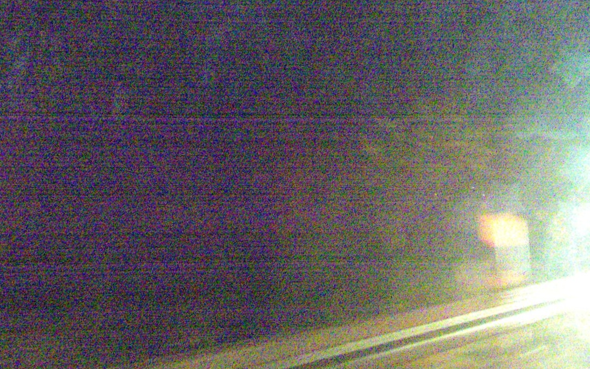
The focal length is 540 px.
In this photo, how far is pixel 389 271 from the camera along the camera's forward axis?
824 cm

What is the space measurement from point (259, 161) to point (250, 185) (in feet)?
1.32

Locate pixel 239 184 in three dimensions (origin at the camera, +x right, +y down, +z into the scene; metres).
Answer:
(-0.79, 0.01, 7.88)

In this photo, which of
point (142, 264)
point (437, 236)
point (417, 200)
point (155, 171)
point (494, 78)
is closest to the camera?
point (142, 264)

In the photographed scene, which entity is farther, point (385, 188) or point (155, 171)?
point (385, 188)

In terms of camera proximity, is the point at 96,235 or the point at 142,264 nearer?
the point at 142,264

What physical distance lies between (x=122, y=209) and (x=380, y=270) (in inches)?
143

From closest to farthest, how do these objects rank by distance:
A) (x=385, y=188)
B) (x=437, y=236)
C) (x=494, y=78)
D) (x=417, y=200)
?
(x=437, y=236) < (x=417, y=200) < (x=385, y=188) < (x=494, y=78)

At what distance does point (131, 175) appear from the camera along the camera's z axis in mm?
6326

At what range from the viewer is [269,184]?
7788 mm

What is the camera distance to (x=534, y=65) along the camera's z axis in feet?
164

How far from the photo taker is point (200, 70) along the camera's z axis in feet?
160

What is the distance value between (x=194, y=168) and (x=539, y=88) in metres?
44.8

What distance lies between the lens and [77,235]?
5.23 meters

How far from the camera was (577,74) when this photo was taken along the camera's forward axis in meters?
44.7

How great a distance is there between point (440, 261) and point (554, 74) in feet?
140

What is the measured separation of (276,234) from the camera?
736cm

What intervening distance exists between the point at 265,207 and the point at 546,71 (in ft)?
151

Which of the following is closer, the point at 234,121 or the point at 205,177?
the point at 205,177

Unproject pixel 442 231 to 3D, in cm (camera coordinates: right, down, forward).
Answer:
(228, 70, 831)

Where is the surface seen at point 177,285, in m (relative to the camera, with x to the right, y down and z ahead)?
(-4.15, 3.44, 19.56)

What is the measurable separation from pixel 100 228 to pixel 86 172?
1.42 meters

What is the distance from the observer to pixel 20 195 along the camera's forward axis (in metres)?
5.68
